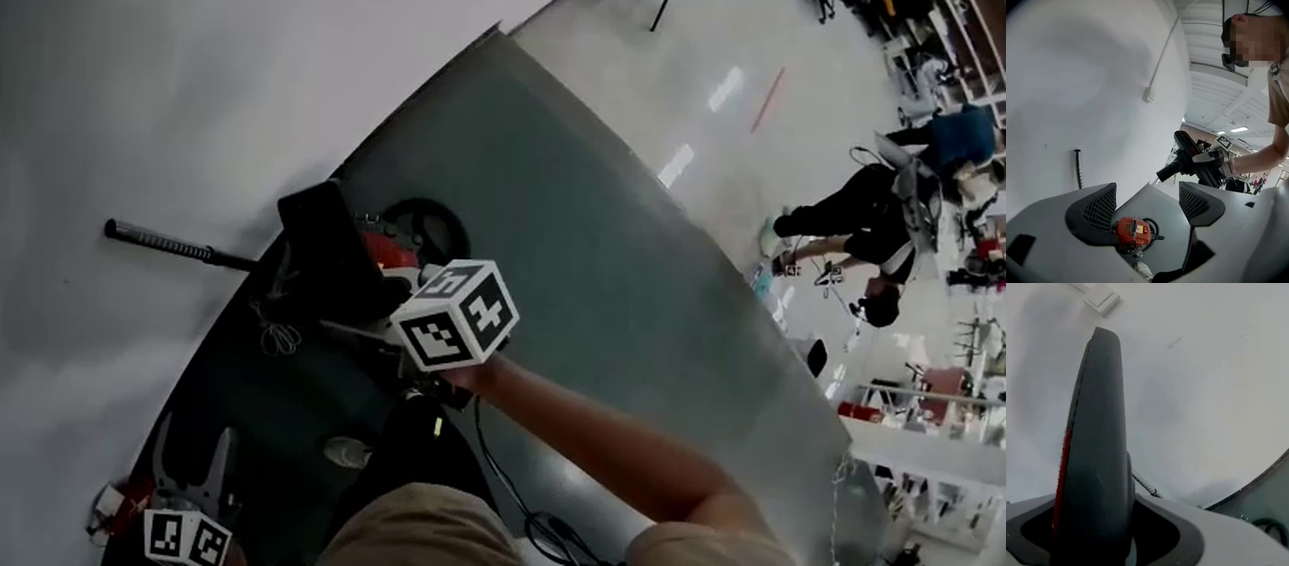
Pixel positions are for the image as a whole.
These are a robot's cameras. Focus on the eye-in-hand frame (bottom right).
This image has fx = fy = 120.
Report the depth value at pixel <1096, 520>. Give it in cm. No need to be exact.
Roughly 6 cm.
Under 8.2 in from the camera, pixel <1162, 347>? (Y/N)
N.
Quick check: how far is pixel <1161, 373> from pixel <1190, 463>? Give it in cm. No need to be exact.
Roughly 43 cm.
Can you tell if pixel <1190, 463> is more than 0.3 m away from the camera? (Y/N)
Y.
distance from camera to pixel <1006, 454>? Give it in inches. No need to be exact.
Roughly 18 in.
